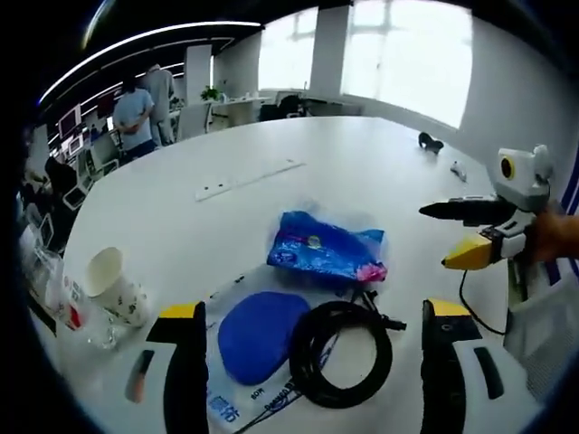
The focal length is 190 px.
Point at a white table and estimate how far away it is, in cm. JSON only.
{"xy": [362, 163], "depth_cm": 53.3}
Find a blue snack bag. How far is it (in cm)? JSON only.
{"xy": [326, 256], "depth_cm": 21.0}
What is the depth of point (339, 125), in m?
0.98
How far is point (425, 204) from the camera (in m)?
0.39
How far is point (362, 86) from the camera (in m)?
2.12
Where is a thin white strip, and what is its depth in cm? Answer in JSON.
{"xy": [249, 178], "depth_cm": 41.2}
